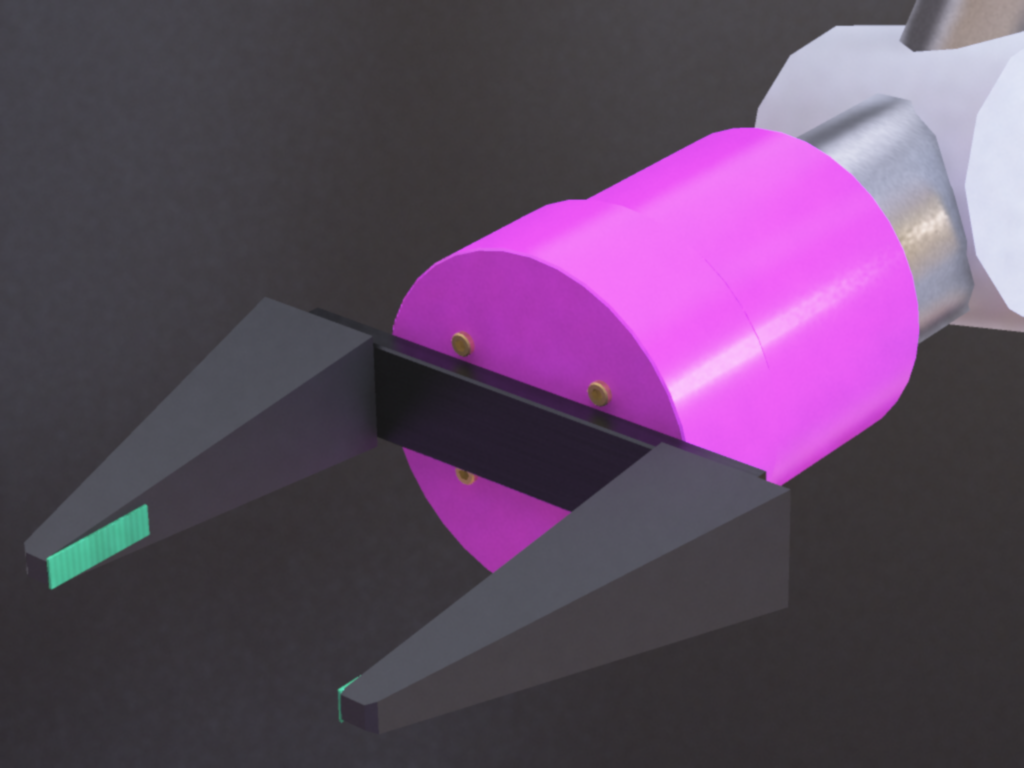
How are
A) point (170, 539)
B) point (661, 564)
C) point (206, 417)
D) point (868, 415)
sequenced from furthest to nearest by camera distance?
point (170, 539), point (868, 415), point (206, 417), point (661, 564)

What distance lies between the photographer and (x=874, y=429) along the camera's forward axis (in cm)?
103.8

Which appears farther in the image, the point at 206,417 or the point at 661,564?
the point at 206,417

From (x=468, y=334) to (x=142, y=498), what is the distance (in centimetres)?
7.4

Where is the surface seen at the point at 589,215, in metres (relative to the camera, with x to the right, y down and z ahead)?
(0.015, -0.033, 0.650)

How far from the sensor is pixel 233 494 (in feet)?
2.108

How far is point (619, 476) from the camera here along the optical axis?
2.010 ft

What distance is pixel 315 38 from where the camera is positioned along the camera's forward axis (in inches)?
36.10

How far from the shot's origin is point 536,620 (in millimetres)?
577

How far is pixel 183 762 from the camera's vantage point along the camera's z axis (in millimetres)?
914

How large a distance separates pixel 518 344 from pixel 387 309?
29.5cm

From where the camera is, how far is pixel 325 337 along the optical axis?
66.3cm

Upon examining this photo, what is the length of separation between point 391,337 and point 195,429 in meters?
0.049

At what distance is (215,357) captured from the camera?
66.0 centimetres

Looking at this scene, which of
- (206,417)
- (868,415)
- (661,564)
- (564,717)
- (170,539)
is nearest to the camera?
(661,564)

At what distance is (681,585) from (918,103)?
6.71 inches

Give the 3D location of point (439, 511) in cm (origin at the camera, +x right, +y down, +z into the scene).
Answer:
(-1.5, 2.6, 67.8)

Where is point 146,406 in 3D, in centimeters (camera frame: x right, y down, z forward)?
(-9.8, 0.6, 89.8)

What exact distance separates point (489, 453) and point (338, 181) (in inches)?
11.19

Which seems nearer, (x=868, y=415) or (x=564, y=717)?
(x=868, y=415)

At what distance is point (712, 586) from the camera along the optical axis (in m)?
0.601

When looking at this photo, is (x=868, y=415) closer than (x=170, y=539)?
Yes

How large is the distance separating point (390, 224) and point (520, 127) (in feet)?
0.167
